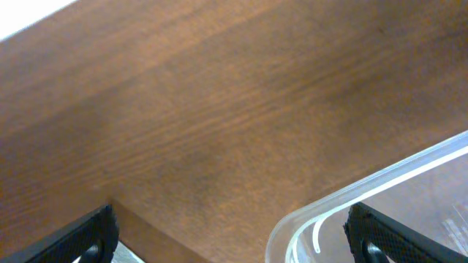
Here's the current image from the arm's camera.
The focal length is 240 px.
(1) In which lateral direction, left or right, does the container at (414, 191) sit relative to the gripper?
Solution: right
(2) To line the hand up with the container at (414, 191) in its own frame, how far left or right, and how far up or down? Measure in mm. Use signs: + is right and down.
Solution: (129, 39)
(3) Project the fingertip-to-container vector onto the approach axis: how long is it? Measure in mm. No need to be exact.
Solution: 61
